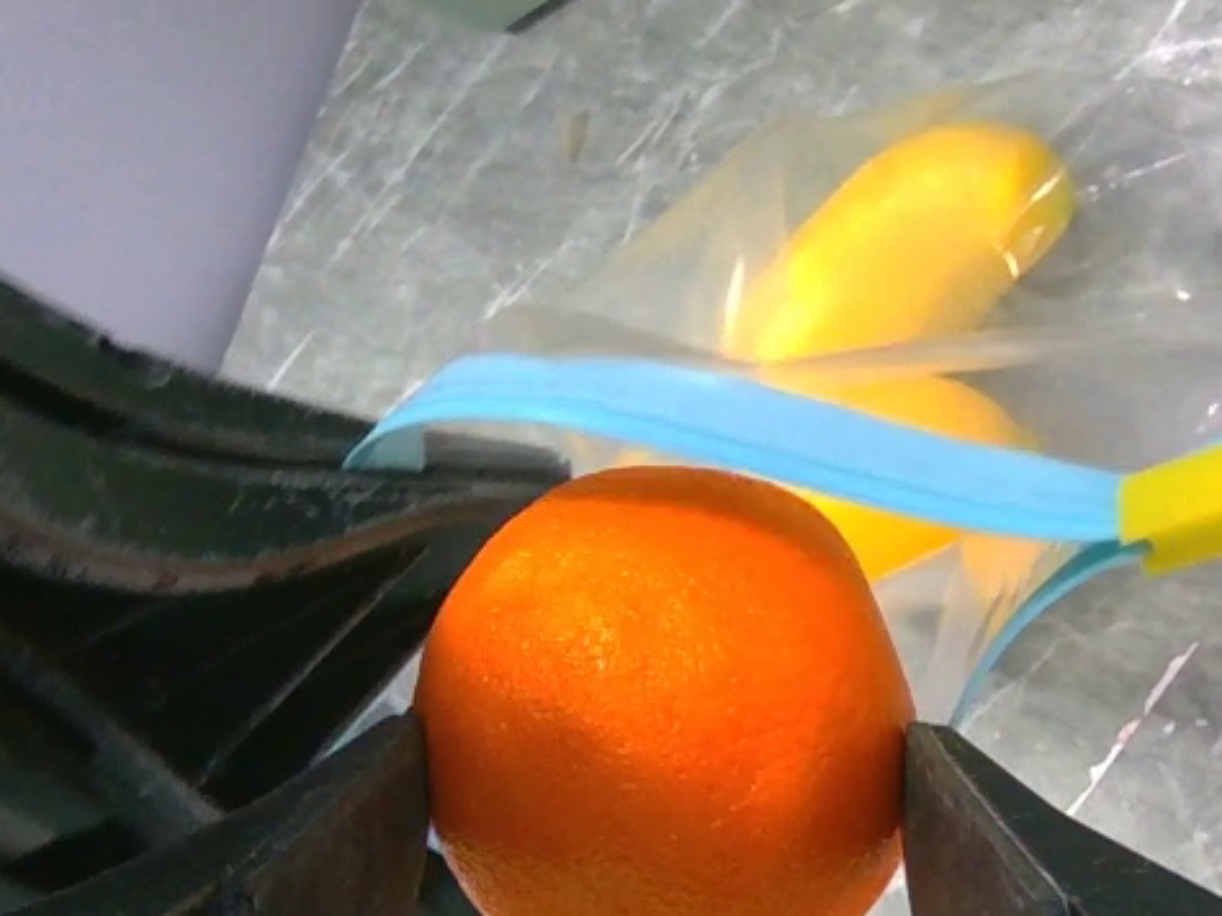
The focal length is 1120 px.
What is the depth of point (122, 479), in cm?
12.2
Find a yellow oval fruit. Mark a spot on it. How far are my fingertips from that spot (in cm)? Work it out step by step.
Where the fingertips would meet: at (673, 745), depth ≈ 14.9 cm
Yellow oval fruit: at (950, 212), depth ≈ 34.0 cm
Ahead = object depth - fingertip depth = 34.0 - 14.9 = 19.1 cm
Right of the fingertips ≈ 7.7 cm
Down from the fingertips ≈ -13.8 cm
Straight-line distance = √(ahead² + right² + down²) = √(19.1² + 7.7² + (-13.8)²) = 24.8 cm
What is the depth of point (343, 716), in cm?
18.7
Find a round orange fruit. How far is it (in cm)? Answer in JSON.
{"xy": [662, 688], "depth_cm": 13.2}
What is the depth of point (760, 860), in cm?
13.4
